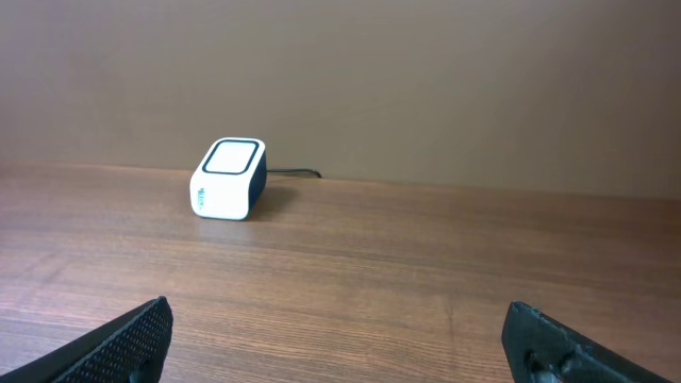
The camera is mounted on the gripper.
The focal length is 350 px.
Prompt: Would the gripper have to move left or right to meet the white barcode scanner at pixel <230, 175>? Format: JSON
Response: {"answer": "left"}

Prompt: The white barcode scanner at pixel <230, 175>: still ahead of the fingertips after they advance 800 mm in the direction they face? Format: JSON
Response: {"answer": false}

